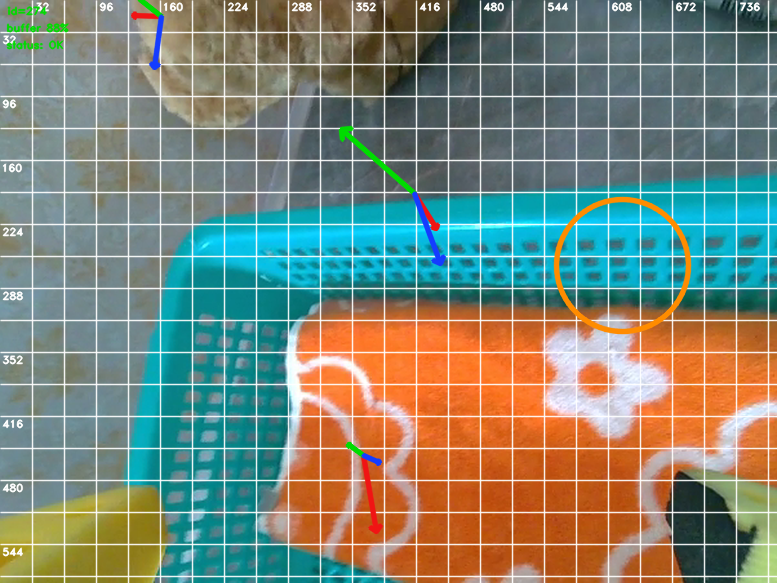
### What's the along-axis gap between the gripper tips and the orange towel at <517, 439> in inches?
4.3in.

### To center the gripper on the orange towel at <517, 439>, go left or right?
Right.

